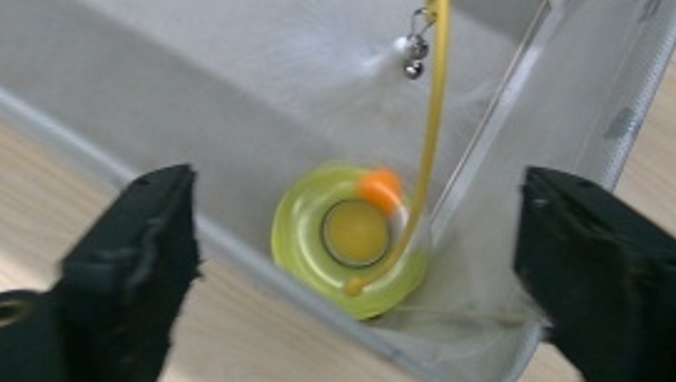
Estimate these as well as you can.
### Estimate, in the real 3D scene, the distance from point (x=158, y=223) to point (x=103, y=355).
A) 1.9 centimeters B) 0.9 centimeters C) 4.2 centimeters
A

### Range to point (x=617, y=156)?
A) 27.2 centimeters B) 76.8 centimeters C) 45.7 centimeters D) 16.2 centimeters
D

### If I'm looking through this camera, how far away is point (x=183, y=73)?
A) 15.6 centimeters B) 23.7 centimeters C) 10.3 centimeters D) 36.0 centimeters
D

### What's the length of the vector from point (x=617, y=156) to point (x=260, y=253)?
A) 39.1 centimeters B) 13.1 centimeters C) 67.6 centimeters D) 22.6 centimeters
D

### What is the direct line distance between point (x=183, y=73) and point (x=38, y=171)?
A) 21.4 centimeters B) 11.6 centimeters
B

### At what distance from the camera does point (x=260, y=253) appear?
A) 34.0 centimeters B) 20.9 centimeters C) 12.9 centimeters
A

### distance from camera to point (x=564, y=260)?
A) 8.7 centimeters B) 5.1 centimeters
A

